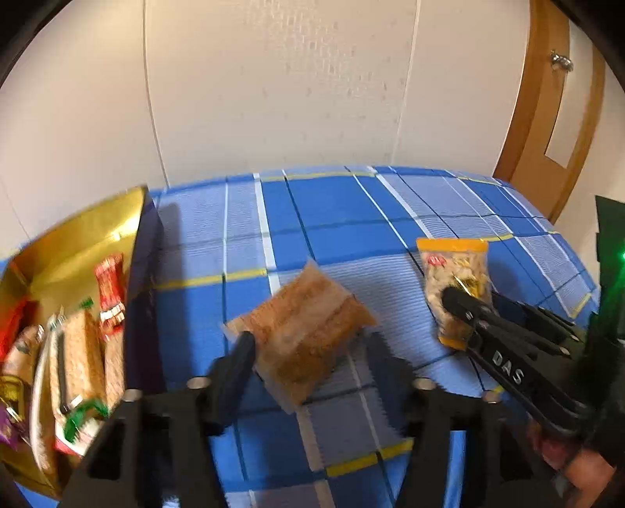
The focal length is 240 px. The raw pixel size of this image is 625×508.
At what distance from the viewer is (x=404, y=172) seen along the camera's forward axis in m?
0.344

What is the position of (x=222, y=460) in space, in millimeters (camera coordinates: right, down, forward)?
(-48, 102, 95)

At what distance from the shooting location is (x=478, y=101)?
1.034 ft

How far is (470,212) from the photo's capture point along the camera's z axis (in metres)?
0.282

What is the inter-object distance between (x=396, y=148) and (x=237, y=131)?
27.3 cm

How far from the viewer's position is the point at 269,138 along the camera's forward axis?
1.012ft

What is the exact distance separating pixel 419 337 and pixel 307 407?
0.297ft

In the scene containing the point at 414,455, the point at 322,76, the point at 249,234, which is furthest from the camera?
the point at 322,76

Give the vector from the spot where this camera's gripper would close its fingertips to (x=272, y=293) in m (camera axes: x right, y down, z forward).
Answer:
(-0.028, -0.019, 0.044)

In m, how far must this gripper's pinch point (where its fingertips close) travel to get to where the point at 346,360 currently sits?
0.033

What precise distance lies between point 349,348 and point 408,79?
16.31 inches

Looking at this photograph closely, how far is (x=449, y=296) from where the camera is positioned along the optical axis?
148mm

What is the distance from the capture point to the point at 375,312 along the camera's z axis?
6.62 inches

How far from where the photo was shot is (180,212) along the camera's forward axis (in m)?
0.239

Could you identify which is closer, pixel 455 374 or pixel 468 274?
pixel 455 374

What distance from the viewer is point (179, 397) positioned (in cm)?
6.5

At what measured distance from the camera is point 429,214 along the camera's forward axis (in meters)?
0.265

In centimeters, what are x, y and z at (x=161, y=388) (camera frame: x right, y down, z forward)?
(-9.1, 7.0, 11.2)

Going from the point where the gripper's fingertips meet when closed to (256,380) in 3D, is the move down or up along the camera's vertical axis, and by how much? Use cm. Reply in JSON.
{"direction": "down", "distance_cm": 2.9}

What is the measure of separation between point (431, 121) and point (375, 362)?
1.485 ft

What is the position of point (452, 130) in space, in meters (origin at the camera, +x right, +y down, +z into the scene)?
(0.290, -0.291, 0.364)

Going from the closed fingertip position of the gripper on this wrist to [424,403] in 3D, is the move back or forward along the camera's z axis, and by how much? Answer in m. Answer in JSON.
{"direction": "back", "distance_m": 0.065}

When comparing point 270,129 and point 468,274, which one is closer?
point 468,274

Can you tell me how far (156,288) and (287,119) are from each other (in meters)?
0.281

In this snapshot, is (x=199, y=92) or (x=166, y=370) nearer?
(x=166, y=370)

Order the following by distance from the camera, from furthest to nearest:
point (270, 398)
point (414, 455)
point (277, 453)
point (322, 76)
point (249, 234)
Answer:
point (322, 76), point (249, 234), point (270, 398), point (277, 453), point (414, 455)

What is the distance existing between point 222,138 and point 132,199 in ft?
0.527
